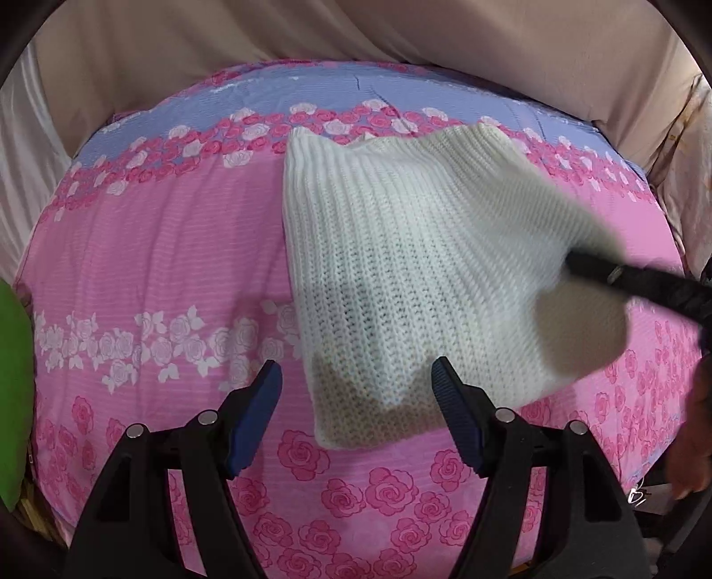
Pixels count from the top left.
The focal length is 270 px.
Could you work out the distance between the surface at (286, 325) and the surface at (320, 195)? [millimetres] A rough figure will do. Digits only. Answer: 97
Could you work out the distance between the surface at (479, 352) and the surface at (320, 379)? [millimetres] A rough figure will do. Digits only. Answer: 84
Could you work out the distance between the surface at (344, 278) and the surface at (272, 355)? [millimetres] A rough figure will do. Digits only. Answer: 86
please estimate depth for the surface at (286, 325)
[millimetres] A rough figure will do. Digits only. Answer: 199
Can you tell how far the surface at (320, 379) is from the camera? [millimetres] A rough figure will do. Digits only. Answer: 139
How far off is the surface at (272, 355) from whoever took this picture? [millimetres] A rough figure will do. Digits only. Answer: 189
